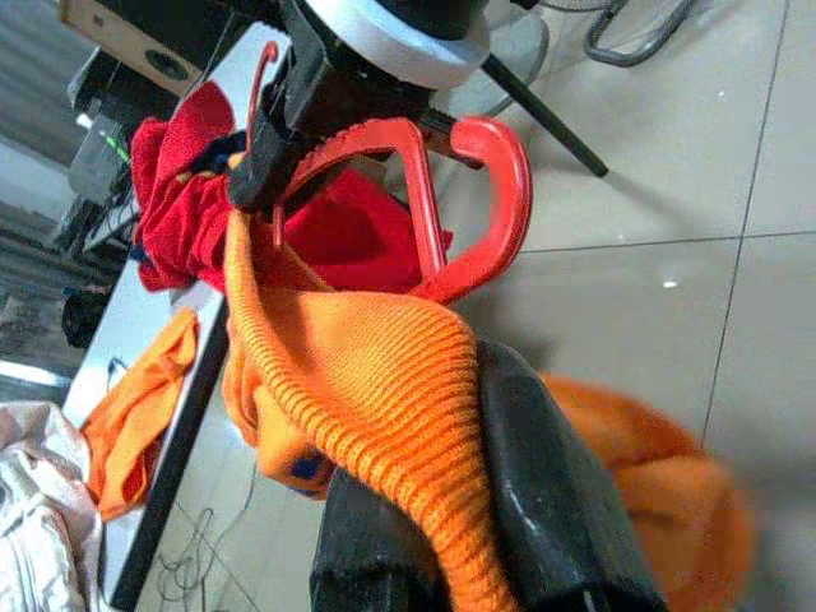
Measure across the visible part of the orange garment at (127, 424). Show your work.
Actual size ≈ 18.9 cm
Edges: (98, 505), (160, 333)
Apparent size = √((160 − 98)² + (505 − 333)²) = 183 px
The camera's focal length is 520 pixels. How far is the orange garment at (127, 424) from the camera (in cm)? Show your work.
Distance from the camera = focal length × actual size / apparent size = 520 × 18.9 / 183 = 53.7 cm
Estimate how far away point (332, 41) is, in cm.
13.9
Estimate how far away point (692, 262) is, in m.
0.91
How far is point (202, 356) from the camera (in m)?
0.52
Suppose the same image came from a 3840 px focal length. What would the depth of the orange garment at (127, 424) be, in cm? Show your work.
Distance from the camera = focal length × actual size / apparent size = 3840 × 18.9 / 183 = 396.6 cm
